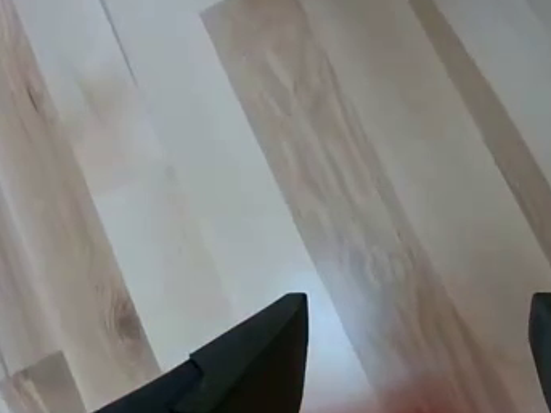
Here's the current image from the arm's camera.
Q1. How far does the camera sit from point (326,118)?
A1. about 23 centimetres

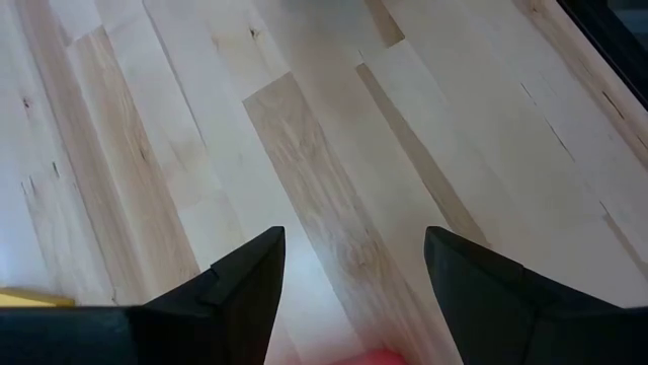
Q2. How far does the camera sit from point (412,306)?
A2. about 22 centimetres

